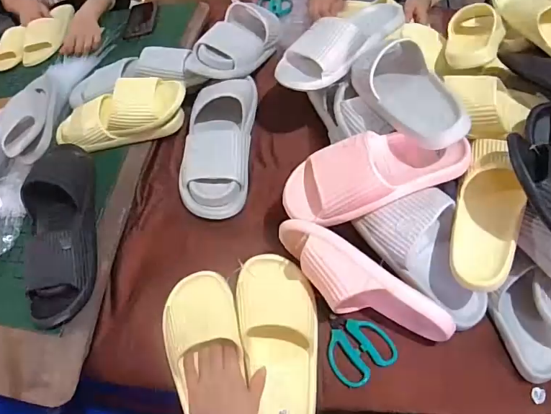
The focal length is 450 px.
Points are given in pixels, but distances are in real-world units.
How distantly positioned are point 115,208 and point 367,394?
0.482 metres

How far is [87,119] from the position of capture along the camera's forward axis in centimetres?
74.7

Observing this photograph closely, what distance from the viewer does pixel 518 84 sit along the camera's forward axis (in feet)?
2.178

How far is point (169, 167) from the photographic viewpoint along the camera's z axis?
759 millimetres

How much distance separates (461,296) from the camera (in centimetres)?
58.0

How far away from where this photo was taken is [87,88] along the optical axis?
2.705ft

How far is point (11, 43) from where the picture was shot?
3.299ft

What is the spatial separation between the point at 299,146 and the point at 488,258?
15.28 inches

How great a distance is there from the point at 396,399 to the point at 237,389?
217 mm

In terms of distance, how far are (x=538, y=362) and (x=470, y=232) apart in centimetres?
22.2

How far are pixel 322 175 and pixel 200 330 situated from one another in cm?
25.3

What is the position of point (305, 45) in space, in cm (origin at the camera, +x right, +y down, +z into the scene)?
(5.2, -27.7, 72.2)

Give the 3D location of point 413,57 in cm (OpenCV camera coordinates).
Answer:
(21.4, -24.2, 64.8)

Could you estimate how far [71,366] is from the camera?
54.5 cm

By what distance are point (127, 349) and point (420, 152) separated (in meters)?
0.477

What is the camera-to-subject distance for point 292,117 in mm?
800

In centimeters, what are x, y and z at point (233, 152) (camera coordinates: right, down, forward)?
(-6.7, -8.8, 70.9)

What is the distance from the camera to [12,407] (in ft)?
2.233
